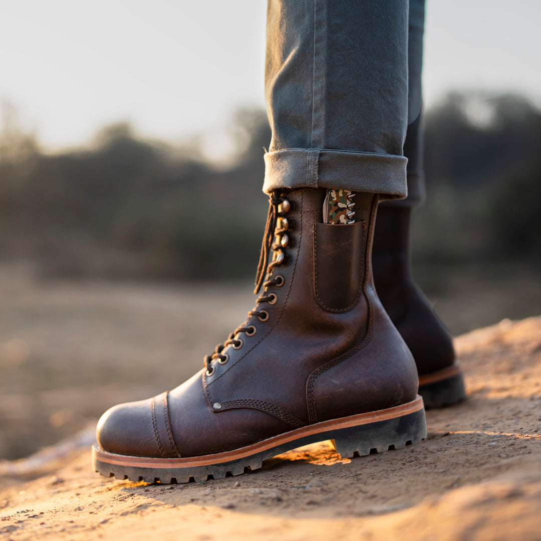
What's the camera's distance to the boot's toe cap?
71.6 cm
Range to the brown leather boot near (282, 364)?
70.7 cm
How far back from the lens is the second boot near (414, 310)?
87.0 cm
